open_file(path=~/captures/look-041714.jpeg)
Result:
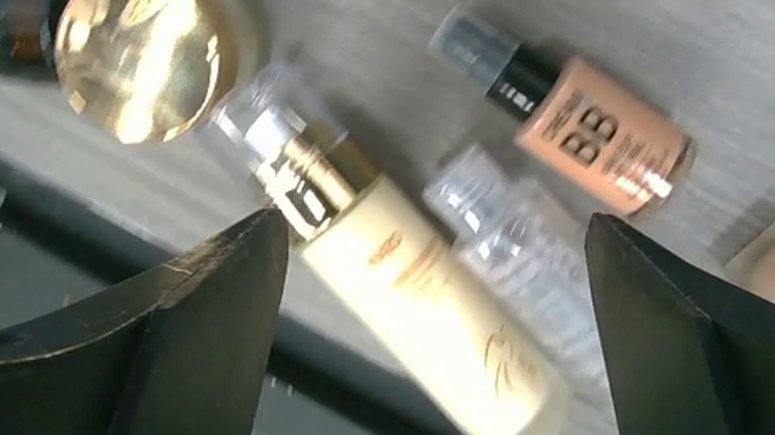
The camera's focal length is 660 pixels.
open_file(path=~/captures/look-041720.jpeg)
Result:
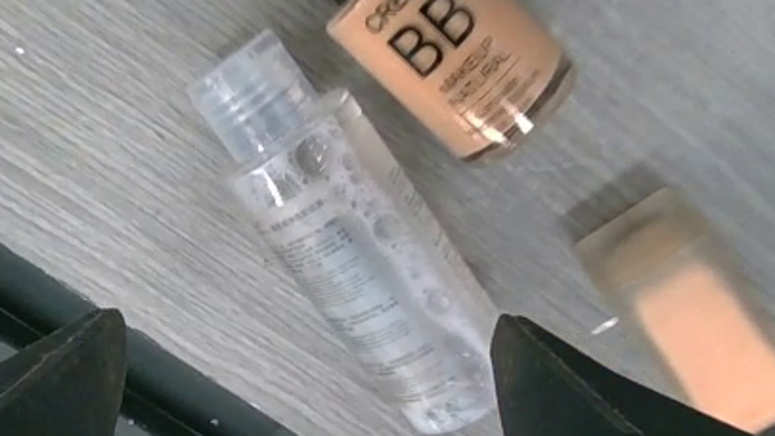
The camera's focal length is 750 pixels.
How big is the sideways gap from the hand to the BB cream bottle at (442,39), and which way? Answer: Right: 3.0 cm.
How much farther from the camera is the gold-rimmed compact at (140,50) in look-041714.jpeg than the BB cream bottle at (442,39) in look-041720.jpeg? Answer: 4.3 cm.
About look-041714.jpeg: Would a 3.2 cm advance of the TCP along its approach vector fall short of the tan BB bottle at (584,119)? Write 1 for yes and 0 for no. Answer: 1
